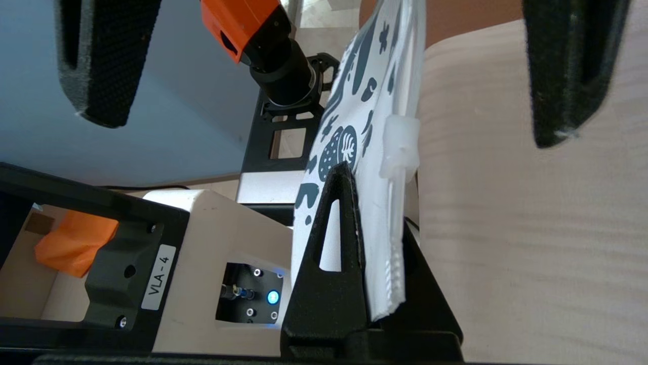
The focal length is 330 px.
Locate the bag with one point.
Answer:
(374, 101)

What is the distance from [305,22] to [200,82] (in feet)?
3.629

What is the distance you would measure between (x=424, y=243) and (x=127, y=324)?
0.671 ft

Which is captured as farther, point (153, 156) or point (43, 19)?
point (153, 156)

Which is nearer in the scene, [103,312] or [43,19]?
[103,312]

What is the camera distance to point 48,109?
3.571 ft

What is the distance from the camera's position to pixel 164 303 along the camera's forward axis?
0.211m

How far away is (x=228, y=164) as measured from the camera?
4.584ft

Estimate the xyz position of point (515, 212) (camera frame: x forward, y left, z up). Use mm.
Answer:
(218, -128, -21)

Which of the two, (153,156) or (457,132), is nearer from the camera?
(457,132)

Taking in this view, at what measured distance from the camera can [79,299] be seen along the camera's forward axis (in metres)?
1.726

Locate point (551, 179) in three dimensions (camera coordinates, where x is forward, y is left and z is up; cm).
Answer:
(21.7, -15.2, 0.1)

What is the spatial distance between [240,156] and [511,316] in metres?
1.225

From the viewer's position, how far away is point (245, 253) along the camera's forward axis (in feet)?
0.984

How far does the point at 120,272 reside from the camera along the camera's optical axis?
21.1 cm

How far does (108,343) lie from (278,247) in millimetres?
181

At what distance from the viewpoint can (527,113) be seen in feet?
0.791

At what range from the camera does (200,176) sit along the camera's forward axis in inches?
60.27
